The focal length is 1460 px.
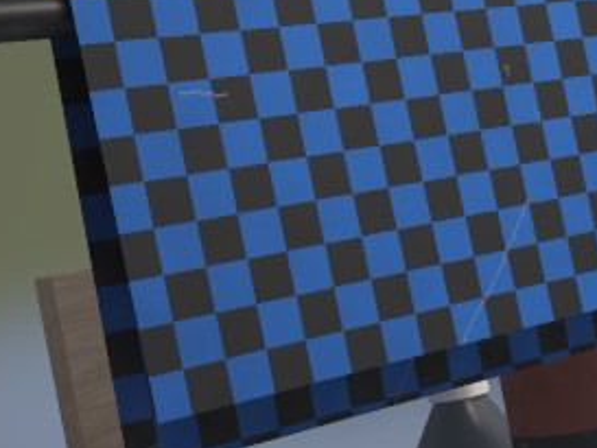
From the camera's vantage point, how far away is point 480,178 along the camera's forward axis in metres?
0.35

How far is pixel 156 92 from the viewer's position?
1.037 ft

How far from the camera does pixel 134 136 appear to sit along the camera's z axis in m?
0.31

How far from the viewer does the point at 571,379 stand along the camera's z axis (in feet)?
1.84

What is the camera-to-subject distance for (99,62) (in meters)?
0.31

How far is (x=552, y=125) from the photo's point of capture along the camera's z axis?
369 mm

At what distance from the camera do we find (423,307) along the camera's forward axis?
34.2 centimetres
